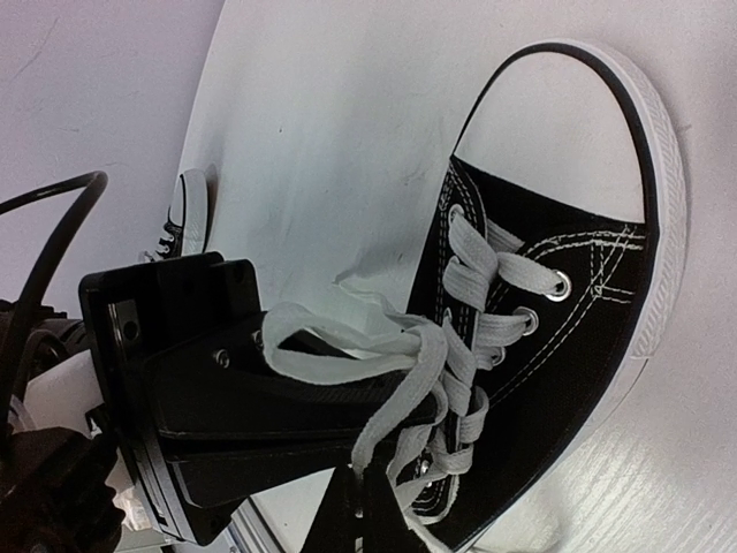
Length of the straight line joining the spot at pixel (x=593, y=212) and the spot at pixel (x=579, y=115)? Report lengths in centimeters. 2.7 cm
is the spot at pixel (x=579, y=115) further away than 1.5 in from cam yes
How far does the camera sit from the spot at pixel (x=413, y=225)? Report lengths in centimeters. 19.2 cm
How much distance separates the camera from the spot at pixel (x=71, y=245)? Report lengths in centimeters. 52.5 cm
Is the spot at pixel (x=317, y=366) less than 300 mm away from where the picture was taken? yes
